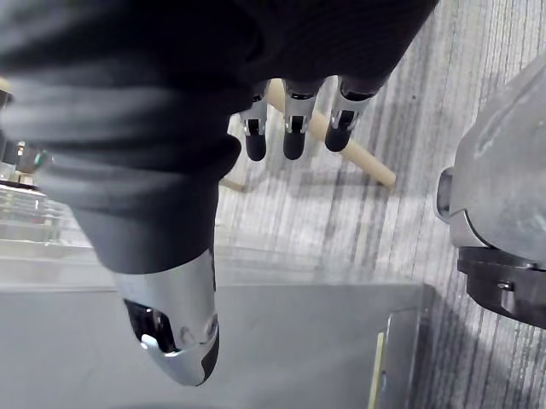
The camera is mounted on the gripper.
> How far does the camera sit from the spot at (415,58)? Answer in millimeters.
433 millimetres
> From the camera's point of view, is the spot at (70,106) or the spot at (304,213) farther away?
the spot at (304,213)
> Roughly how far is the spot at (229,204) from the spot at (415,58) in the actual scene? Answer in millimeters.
513 millimetres
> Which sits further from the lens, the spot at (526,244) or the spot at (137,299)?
the spot at (526,244)
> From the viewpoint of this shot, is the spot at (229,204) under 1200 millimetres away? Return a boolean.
true
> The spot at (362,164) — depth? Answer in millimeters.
375 millimetres
